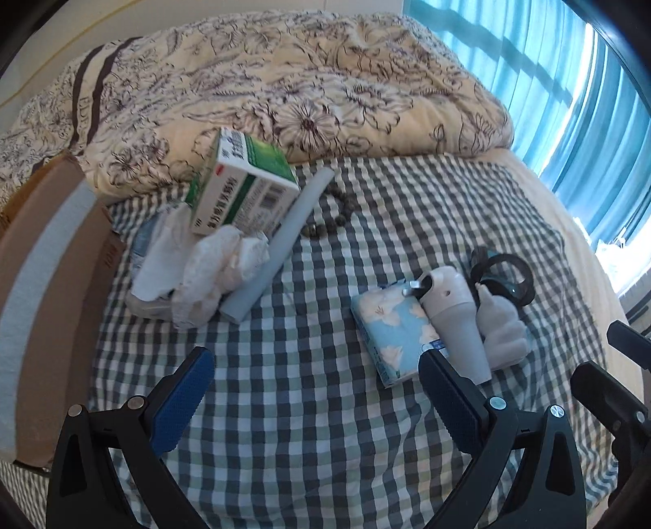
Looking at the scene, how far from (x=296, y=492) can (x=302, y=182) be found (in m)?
0.317

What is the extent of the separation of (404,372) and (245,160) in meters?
0.201

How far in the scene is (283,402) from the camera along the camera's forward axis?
0.542 feet

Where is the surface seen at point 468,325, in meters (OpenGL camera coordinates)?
(0.119, -0.036, -0.166)

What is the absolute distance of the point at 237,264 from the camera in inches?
6.65

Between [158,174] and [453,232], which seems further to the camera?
[158,174]

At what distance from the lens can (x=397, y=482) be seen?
4.98 inches

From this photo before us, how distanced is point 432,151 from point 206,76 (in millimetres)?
450

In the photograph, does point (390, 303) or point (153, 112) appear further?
point (153, 112)

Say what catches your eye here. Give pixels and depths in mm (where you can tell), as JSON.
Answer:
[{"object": "green-and-white medicine box", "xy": [244, 183], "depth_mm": 185}, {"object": "checked cloth", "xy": [309, 407], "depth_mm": 163}, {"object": "cardboard box", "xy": [44, 285]}, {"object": "grey tube", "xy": [280, 240], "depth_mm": 233}, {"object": "flowered duvet", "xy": [285, 89], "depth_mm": 302}, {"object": "white plush toy", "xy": [502, 325], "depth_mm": 154}]

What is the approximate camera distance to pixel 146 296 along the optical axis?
163 mm

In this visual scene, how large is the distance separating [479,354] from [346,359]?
0.343ft

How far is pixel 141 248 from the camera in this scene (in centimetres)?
18.5

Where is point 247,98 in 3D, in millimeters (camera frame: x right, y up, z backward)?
(-98, 261, -284)

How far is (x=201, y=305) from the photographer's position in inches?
7.10

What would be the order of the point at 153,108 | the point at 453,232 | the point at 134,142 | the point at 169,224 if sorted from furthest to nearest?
1. the point at 153,108
2. the point at 134,142
3. the point at 453,232
4. the point at 169,224

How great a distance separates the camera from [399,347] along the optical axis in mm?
164

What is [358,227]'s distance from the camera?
260mm
